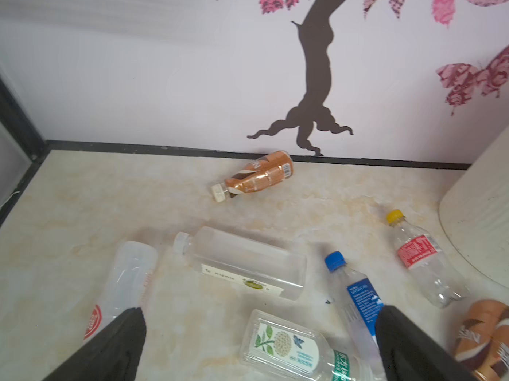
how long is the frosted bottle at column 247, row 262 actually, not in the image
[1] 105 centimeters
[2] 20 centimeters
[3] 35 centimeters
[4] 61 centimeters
2
